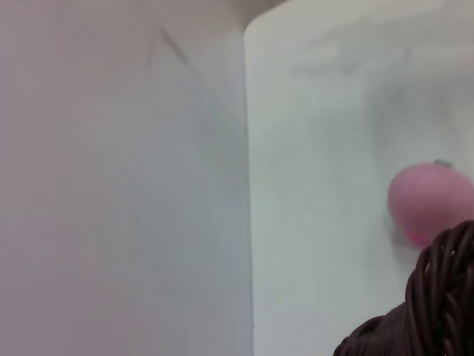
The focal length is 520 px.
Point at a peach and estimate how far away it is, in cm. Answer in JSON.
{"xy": [432, 201], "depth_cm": 37.1}
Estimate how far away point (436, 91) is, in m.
0.497
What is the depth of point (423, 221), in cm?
38.0
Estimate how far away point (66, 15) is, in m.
0.365
